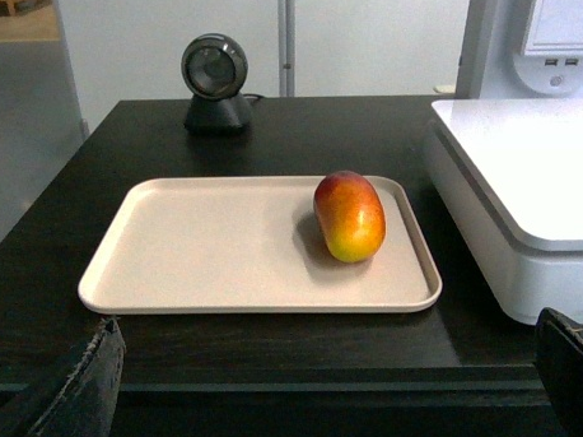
Query: Is the dark red mango in the direction the gripper goes when it moves left in the camera image?
Result: no
Query: In a sideways sweep starting at the far left edge of the camera view, does the gripper line up with the dark red mango before or after its current spot?
Result: after
